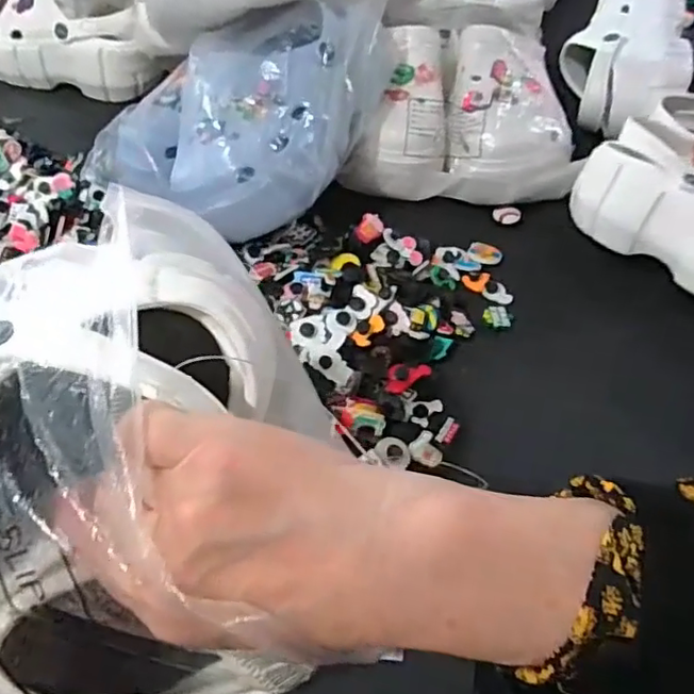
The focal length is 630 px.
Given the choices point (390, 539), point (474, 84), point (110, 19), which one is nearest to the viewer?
point (390, 539)

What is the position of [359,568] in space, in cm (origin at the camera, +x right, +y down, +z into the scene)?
(0.3, 6.8, 18.7)

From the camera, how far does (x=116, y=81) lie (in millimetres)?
727

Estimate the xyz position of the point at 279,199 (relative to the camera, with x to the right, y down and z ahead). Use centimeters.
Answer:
(-5.7, -12.0, 51.9)

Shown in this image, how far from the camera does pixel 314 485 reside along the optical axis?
7.55 inches

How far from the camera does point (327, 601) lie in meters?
0.19

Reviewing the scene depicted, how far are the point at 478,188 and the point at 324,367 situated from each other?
0.26 meters

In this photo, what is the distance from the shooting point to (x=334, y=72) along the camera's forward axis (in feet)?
1.79

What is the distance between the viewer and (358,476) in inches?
7.58

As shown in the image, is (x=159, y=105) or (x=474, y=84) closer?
(x=159, y=105)

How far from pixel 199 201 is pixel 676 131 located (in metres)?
0.43

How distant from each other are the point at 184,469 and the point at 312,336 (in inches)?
12.00

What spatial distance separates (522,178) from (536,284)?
4.39 inches

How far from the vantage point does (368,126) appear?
1.940 feet

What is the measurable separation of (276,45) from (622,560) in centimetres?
49.2

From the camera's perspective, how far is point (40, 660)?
210 millimetres

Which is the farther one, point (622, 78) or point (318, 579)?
point (622, 78)

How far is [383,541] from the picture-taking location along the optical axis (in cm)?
18.7

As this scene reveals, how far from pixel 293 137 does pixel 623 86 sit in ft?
1.22

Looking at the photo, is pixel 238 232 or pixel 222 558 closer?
pixel 222 558

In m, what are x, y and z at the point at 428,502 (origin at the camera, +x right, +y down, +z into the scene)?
(0.024, 0.047, 0.188)

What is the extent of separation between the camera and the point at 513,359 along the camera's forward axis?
513 mm

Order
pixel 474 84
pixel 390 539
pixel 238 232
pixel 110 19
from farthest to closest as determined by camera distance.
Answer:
1. pixel 110 19
2. pixel 474 84
3. pixel 238 232
4. pixel 390 539
